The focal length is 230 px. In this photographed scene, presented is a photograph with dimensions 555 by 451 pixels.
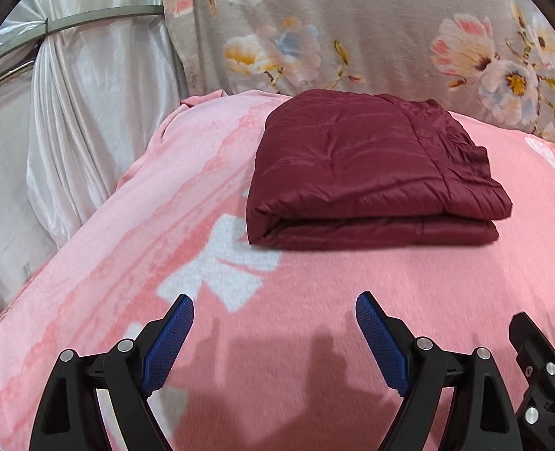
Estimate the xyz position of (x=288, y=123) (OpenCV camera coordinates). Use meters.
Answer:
(0.013, -0.120, 0.256)

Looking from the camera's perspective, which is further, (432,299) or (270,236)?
(270,236)

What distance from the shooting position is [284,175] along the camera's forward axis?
0.619 ft

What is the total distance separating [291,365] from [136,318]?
0.14 meters

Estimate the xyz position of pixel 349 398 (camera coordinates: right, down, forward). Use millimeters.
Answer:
(41, 98, 101)

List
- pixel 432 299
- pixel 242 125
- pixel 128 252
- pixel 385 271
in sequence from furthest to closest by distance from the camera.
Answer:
pixel 242 125
pixel 128 252
pixel 385 271
pixel 432 299

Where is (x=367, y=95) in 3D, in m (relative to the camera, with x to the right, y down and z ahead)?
(0.135, -0.196, 0.292)

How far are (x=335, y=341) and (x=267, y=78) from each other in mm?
660

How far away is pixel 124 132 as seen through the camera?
44.3 cm

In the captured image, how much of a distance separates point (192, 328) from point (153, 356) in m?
0.10

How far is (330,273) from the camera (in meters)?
0.18

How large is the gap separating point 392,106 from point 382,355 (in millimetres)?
290

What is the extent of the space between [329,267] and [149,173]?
1.371ft

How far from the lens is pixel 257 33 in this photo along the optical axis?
462 millimetres

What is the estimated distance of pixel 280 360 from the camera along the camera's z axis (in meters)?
0.13

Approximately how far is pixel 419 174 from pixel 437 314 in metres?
0.10

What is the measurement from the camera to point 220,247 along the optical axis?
221 millimetres

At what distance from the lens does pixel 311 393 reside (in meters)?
0.11

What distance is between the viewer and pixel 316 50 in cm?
45.4

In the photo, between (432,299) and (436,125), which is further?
(436,125)

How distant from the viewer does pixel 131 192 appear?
15.14 inches

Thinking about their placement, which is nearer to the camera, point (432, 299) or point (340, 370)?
point (340, 370)

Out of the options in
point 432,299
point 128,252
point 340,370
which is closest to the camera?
point 340,370
